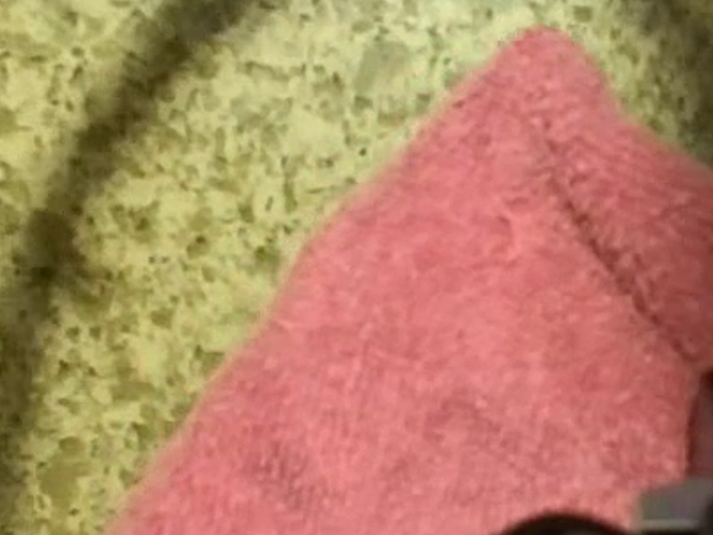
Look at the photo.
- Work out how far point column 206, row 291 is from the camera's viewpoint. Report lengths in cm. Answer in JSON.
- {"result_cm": 28}
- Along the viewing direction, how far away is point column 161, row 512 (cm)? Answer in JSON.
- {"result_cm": 28}
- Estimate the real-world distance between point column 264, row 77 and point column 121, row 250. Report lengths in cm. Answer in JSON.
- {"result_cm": 5}
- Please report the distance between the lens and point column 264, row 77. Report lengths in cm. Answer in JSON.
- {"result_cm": 28}
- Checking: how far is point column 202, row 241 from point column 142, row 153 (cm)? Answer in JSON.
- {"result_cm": 2}
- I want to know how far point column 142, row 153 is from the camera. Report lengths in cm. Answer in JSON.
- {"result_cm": 28}
